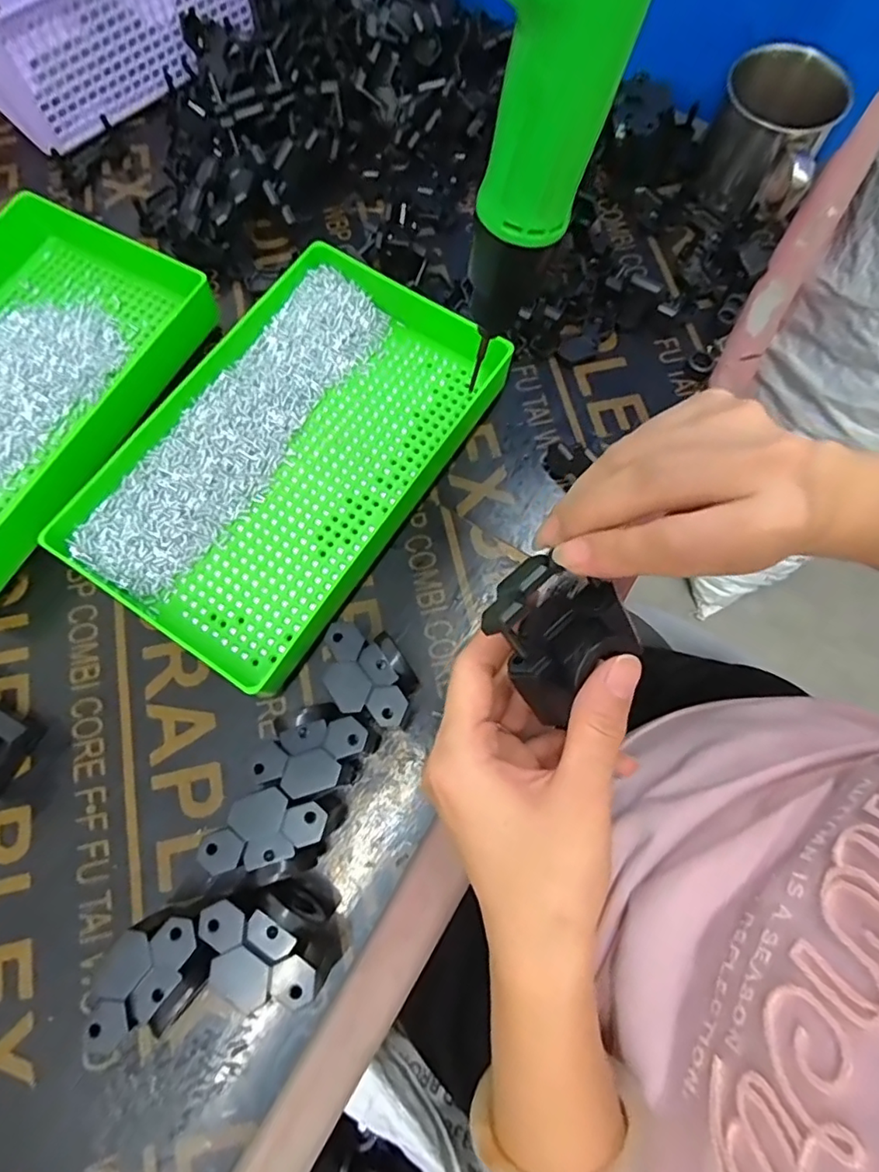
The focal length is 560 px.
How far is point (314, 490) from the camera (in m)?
0.316
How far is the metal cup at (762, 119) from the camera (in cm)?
37.5
